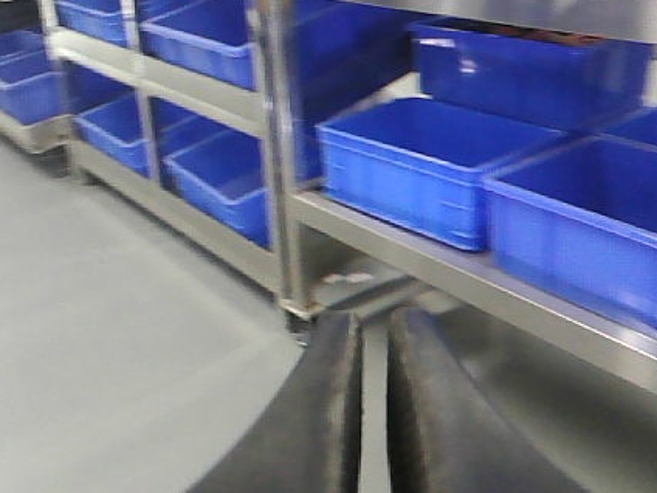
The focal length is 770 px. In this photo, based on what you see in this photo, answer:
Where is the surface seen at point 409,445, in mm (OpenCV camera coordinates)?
(9, 23, 90)

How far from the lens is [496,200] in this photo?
128.5 cm

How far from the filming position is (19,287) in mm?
2202

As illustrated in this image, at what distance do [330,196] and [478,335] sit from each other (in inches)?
20.42

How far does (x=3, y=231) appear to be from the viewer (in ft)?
8.34

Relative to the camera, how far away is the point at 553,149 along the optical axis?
4.657ft

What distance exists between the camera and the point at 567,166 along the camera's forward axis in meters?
1.42

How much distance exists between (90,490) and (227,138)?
1.13m

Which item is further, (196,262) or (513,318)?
(196,262)

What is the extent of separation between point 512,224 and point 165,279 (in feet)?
3.94

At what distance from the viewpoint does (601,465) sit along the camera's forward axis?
1.45 metres

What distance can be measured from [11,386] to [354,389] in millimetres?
1844

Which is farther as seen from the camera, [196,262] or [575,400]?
[196,262]

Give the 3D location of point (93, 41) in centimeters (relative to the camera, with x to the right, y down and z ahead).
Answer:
(-73.0, -64.2, 239.2)

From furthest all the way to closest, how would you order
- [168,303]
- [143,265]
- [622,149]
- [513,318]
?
[143,265] → [168,303] → [622,149] → [513,318]

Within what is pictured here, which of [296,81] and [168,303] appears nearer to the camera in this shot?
[296,81]

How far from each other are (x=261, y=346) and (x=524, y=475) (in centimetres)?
181.1

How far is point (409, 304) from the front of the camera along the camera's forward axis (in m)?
2.01

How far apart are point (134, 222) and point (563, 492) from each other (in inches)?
101.10

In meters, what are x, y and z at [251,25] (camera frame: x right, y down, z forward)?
(-0.162, -0.466, 1.594)

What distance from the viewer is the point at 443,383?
0.09 m

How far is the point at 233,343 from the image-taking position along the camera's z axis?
1.88 m

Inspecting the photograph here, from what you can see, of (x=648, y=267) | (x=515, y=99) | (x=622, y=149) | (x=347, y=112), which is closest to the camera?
(x=648, y=267)
